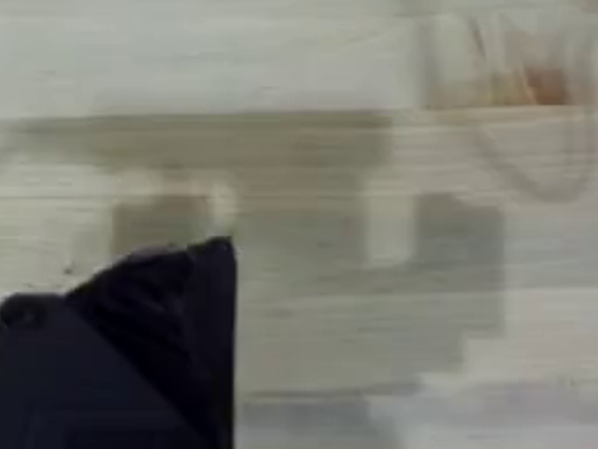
How far back from the lens is the point at x=367, y=209? A rough figure will do.
Answer: ~42cm
Measure how far the point at x=524, y=61 and the point at x=300, y=361 are from each other. A rough figure will do.
Answer: ~19cm
Camera distance of the point at x=524, y=61? A rough figure will do.
Answer: ~43cm
Let me know the depth of the point at x=358, y=120. A rough figure will do.
Answer: ~42cm
Please tell me the depth of the point at x=300, y=361 as seen from the camera. A rough figure will do.
Answer: ~42cm
Estimate the camera's range to the point at x=416, y=136. A rough figure will do.
Answer: ~43cm
From this vantage point, how far off is the point at x=162, y=134? A rough figure will do.
Answer: ~41cm
